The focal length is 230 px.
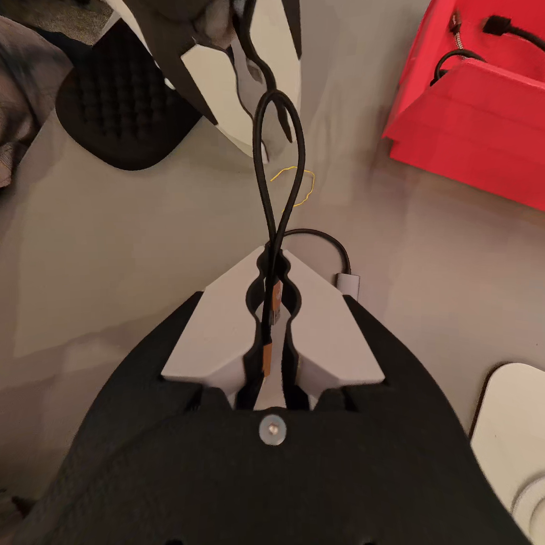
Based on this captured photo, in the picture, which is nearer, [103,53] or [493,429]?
[493,429]

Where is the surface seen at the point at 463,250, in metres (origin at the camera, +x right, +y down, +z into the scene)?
(0.184, -0.021, 0.220)

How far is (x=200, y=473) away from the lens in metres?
0.043

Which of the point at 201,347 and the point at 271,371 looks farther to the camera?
the point at 271,371

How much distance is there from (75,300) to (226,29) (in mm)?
255

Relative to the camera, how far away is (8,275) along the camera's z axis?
0.714 ft

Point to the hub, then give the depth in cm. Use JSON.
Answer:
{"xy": [348, 285], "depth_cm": 20.7}

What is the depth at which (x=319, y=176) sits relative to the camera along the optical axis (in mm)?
231

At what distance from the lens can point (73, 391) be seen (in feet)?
0.665

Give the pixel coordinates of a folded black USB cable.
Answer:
(258,164)

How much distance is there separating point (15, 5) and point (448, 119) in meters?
2.157

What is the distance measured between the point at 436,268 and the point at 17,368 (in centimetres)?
39.5

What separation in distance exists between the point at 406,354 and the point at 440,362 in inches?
7.16

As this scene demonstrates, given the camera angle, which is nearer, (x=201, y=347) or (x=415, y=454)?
(x=415, y=454)

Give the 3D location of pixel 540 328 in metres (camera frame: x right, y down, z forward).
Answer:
(0.244, 0.051, 0.209)

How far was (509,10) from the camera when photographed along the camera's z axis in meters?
0.233

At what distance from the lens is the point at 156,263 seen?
8.63 inches

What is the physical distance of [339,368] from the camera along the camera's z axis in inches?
2.61

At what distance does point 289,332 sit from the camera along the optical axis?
0.077m
